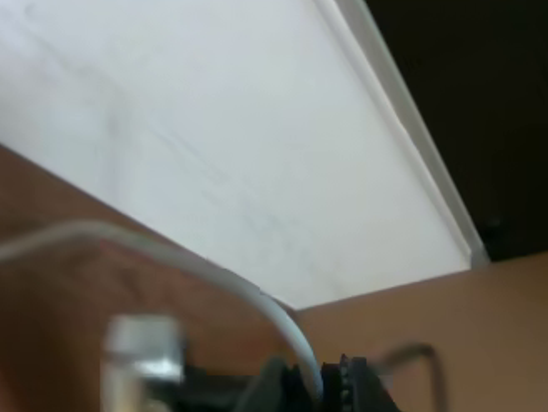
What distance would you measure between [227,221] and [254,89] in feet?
0.886

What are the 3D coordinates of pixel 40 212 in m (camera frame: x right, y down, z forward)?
(-0.244, 0.007, 0.589)

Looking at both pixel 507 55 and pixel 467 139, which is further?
pixel 467 139

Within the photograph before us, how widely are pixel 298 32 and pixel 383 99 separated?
134 mm

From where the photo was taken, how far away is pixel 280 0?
0.422m

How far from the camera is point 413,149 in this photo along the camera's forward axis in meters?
0.622

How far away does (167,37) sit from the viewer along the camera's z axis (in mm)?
450

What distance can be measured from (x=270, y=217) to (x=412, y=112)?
247 mm

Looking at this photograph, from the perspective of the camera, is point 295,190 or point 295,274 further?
point 295,274

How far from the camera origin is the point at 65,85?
19.44 inches

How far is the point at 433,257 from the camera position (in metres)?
0.905

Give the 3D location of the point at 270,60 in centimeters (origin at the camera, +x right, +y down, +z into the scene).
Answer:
(-0.2, -12.8, 47.8)

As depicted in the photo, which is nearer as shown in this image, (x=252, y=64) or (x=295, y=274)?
(x=252, y=64)

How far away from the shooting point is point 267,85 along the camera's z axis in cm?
50.7

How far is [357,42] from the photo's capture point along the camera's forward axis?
46.9 centimetres

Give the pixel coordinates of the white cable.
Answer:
[115, 239]

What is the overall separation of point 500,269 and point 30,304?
0.735m

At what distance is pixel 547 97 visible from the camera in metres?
0.663
